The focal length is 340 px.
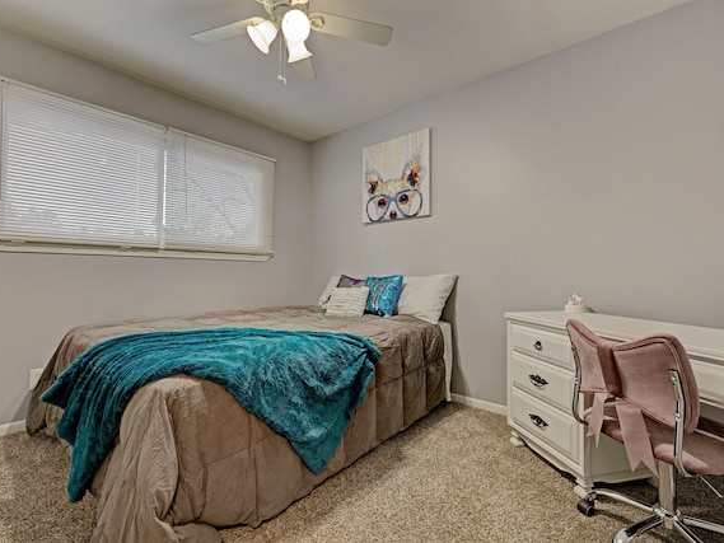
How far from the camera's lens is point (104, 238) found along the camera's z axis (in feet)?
8.27

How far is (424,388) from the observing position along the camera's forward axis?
236 cm

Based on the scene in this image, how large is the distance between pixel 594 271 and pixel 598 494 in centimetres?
127

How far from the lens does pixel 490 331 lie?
260 centimetres

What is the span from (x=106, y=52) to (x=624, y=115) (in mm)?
3400

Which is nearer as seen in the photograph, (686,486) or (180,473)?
(180,473)

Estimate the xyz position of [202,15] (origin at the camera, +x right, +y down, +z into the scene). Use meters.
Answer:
(-0.93, -1.50, 2.01)

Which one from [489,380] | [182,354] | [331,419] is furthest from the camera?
[489,380]

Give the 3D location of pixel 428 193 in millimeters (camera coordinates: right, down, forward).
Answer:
(572, -667, 2924)

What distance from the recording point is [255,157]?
3.47 m

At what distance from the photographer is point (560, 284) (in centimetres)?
227

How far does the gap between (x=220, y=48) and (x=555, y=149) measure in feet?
7.76

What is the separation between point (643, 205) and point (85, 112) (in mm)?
3685

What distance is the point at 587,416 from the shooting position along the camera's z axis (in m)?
1.41

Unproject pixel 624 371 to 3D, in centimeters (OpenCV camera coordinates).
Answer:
(92, 35, 117)

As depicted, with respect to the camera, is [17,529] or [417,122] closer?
[17,529]

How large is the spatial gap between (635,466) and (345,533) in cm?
107

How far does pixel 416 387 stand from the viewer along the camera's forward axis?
229 centimetres

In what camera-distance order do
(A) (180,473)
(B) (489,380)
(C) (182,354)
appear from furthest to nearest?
(B) (489,380) > (C) (182,354) > (A) (180,473)

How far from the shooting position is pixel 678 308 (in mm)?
1825

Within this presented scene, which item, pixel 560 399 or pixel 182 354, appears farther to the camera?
pixel 560 399

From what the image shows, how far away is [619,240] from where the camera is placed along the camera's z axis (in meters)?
2.03

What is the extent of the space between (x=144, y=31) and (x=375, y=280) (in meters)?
2.34
